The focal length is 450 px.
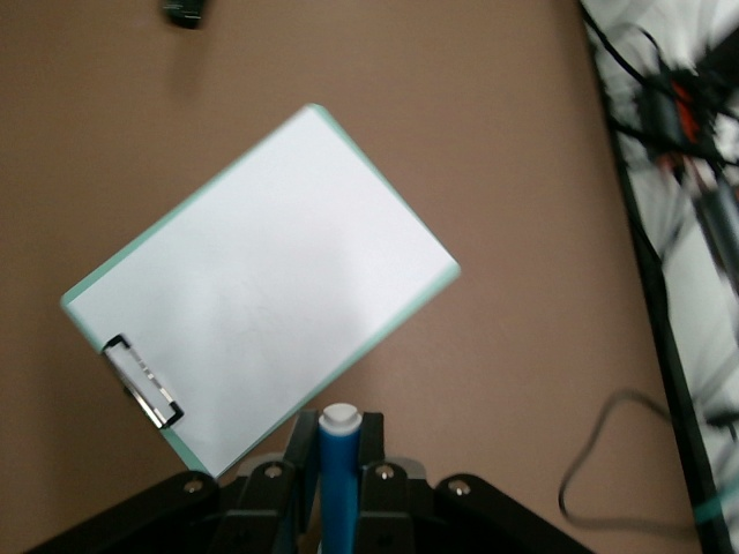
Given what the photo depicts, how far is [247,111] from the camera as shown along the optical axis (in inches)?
17.50

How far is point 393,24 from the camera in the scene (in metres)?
0.462

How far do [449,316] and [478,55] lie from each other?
27.3 centimetres

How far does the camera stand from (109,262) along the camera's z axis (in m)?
0.419

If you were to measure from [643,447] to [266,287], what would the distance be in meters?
0.385

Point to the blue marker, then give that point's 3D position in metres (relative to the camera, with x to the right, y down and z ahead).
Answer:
(340,485), at (-0.011, 0.069, 0.148)

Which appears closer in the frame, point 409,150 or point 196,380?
point 196,380

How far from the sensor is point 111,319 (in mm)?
411

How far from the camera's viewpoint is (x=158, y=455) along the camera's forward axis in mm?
400

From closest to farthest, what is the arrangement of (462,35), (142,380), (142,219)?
(142,380)
(142,219)
(462,35)

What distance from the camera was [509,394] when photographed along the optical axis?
418 mm

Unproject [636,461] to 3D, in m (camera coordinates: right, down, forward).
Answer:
(0.247, 0.171, 0.414)

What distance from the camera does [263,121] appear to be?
1.455ft

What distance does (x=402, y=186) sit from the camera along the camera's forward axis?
44.1 cm

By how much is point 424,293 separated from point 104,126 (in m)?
0.355

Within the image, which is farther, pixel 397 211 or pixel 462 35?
pixel 462 35

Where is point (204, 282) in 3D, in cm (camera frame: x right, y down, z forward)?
(-15.7, 0.3, 41.9)

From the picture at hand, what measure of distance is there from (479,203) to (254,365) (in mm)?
266
